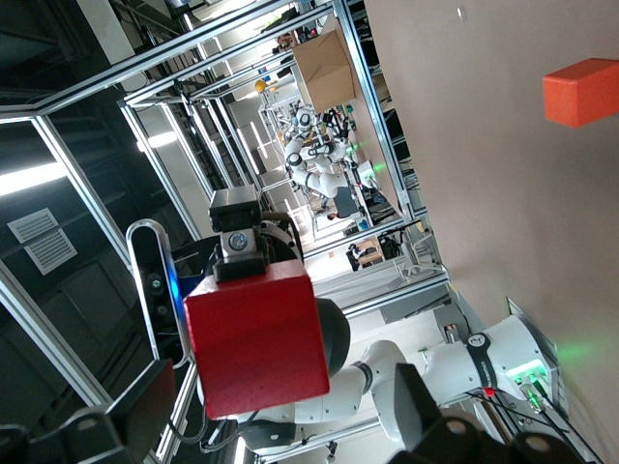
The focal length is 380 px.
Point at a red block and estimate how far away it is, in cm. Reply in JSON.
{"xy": [254, 326], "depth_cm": 15.2}
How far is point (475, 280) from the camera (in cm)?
117.3
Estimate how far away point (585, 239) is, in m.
0.522
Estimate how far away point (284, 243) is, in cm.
31.3
